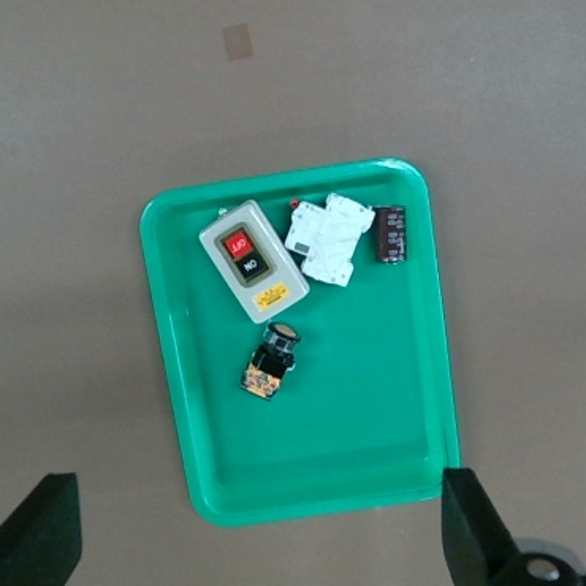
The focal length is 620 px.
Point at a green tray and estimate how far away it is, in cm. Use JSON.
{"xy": [355, 433], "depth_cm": 61.2}
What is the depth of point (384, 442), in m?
0.612
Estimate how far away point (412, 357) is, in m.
0.600
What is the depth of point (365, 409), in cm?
60.8
